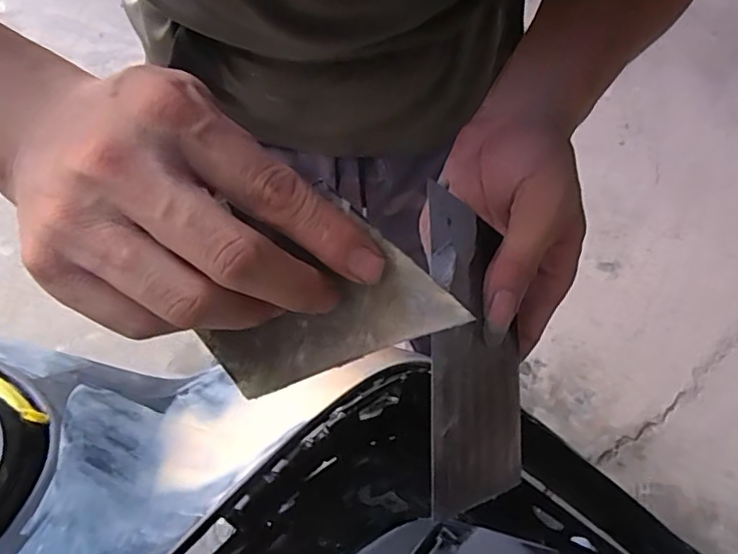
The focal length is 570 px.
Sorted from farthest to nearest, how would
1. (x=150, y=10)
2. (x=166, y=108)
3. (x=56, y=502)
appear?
(x=150, y=10) → (x=56, y=502) → (x=166, y=108)

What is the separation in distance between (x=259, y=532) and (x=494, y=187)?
0.764 ft

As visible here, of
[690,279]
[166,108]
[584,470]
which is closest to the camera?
[166,108]

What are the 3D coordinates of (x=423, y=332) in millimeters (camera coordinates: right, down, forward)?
(21, 21, 219)

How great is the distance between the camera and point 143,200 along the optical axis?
17.0 centimetres

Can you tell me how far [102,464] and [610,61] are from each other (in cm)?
37.4

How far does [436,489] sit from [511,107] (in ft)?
0.656

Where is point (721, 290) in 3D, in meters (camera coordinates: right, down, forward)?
(0.770, 0.028, 1.236)

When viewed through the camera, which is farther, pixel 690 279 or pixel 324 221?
pixel 690 279

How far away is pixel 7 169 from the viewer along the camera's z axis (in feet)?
0.717

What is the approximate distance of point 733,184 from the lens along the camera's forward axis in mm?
1396

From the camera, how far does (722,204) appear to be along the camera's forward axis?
1363 millimetres

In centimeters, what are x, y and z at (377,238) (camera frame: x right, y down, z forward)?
(0.3, -1.4, 20.5)

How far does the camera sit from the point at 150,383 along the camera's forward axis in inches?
15.77

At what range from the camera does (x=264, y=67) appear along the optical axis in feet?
1.322

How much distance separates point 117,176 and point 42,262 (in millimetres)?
42

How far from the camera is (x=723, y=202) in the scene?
1369mm

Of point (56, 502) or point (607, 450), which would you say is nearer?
point (56, 502)

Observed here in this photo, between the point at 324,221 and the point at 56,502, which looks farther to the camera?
the point at 56,502

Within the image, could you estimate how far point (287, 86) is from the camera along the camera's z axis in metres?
0.410

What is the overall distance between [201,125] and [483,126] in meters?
0.173

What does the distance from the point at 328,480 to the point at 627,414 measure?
3.025ft

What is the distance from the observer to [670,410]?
1112 mm
